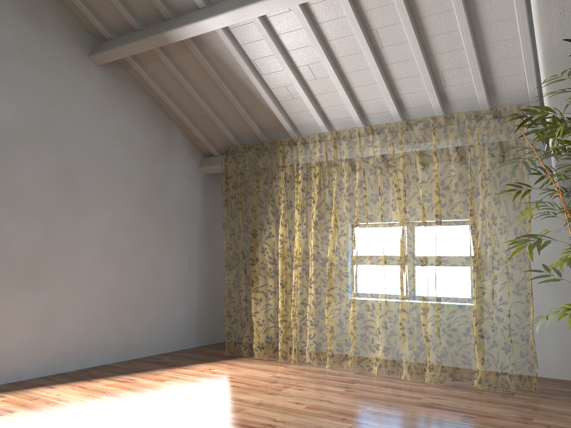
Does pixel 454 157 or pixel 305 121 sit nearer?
pixel 305 121

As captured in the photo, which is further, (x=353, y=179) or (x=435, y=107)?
(x=353, y=179)

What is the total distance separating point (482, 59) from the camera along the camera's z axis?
14.3 feet

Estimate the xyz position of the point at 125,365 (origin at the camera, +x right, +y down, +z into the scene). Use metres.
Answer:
(-1.69, 1.61, 5.25)

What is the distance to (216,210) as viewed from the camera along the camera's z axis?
22.8 feet

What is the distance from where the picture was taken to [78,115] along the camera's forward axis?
5117 mm

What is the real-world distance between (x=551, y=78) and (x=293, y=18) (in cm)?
221

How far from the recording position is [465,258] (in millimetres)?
11302

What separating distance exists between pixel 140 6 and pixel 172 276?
3.11 metres

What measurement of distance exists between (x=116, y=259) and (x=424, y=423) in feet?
11.8

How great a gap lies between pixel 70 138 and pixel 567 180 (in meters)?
4.83

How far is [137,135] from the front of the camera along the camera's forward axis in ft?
19.0

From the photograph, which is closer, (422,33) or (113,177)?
(422,33)

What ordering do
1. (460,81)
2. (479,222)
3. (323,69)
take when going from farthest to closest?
(479,222) → (323,69) → (460,81)

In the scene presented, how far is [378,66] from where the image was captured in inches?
183

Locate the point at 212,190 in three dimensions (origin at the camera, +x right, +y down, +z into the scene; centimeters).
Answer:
(-102, -33, 690)

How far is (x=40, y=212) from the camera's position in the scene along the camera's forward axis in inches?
186

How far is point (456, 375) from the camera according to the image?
11.2m

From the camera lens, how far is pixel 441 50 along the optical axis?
439cm

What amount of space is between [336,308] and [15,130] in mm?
10785

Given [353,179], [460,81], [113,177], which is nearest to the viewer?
[460,81]

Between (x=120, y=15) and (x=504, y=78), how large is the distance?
3767 millimetres

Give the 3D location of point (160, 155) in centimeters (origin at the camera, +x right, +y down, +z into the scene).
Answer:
(-154, -72, 608)
